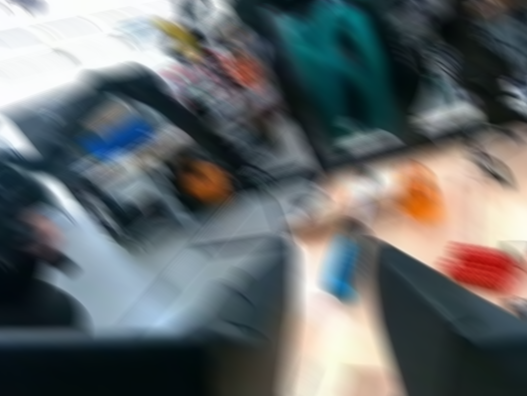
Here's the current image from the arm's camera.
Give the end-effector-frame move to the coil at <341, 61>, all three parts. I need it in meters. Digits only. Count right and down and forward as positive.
[+0.006, -0.056, +0.051]
